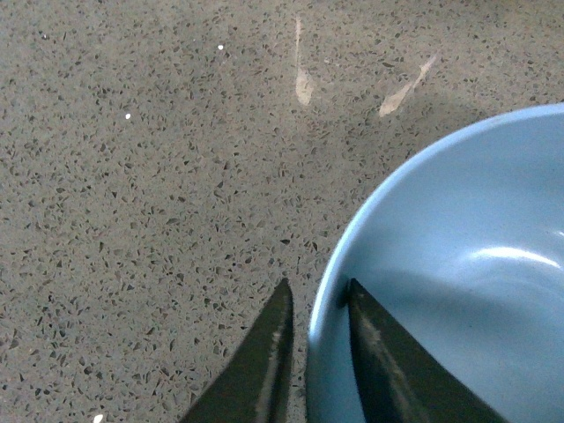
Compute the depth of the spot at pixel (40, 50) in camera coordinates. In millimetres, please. The depth is 164 mm.
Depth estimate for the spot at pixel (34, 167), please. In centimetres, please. It's about 14.4 cm away.
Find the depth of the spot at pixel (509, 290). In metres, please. Maybe 0.118 m.
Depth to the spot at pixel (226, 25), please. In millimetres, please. It's 171 mm away.
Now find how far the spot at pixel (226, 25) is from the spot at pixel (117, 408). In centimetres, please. About 16.9 cm.
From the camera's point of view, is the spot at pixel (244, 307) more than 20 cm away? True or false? false
